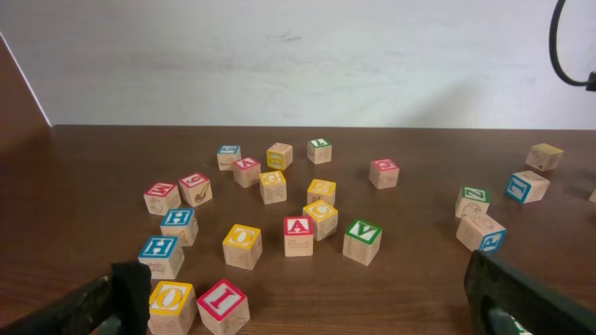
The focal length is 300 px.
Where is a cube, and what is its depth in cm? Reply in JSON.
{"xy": [363, 234], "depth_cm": 30.8}
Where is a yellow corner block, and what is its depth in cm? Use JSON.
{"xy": [170, 293], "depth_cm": 24.8}
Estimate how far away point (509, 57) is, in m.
0.54
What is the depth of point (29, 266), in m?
0.31
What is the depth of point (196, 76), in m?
0.57
